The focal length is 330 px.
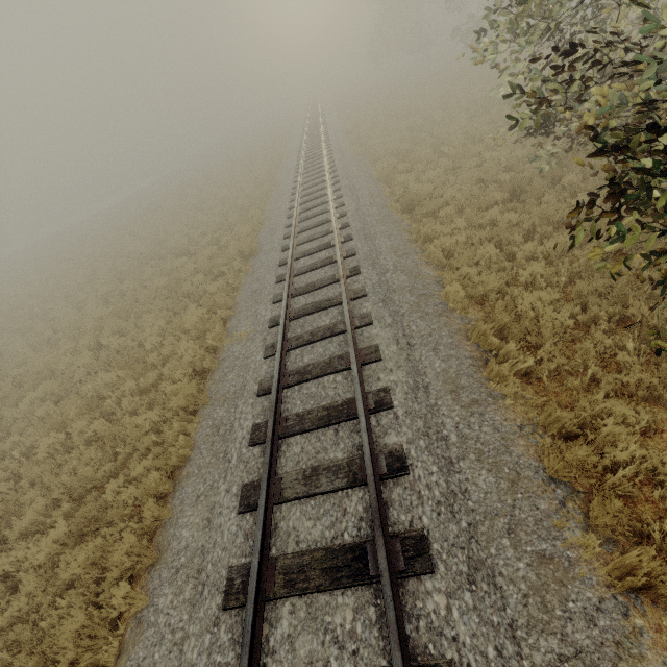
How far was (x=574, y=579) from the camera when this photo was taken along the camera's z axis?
126 inches

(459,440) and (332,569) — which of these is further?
(459,440)

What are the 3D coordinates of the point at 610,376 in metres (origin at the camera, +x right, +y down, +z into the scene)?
(3.96, 0.62, 4.77)

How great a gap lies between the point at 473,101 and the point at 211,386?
2041cm

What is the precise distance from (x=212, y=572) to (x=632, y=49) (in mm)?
7630

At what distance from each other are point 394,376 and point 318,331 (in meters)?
2.24

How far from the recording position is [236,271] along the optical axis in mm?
13062

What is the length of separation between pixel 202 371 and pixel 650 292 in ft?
31.7

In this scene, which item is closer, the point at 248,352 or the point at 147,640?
the point at 147,640

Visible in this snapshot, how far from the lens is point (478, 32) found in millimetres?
6242

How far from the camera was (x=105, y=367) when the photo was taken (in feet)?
36.0

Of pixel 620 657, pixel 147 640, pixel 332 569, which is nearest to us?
pixel 620 657

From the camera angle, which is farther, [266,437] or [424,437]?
[266,437]

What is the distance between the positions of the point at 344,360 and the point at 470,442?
103 inches

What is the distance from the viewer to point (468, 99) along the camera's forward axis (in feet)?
66.2

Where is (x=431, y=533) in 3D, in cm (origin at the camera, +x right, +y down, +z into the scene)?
(111, 225, 375)

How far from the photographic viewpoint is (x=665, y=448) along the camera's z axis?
164 inches

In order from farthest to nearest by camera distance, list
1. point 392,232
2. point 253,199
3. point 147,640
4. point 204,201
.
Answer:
point 204,201, point 253,199, point 392,232, point 147,640

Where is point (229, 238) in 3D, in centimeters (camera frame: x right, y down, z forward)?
(-488, -449, 1570)

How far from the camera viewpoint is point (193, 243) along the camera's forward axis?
17.3 metres

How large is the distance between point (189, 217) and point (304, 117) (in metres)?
28.1
